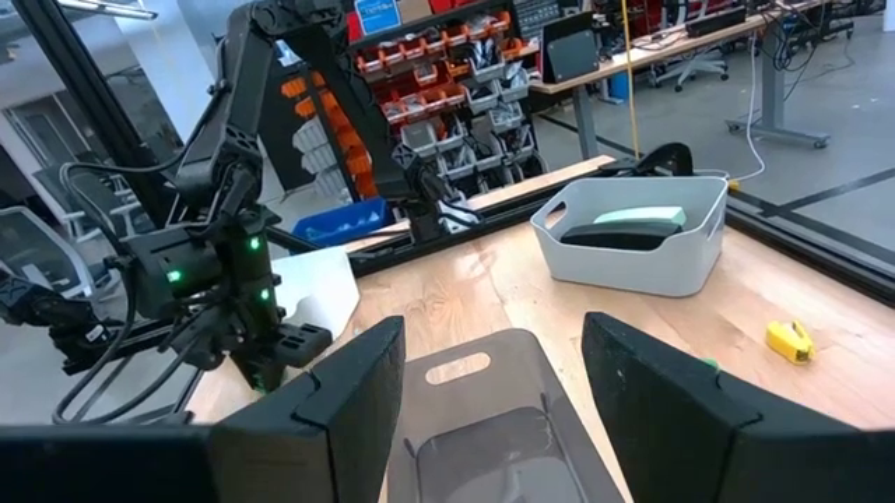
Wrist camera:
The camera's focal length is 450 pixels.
remaining fingertip advance to the white bin at (663, 271) ... 343 mm
the white bin at (663, 271) L/R of the jaws ... right
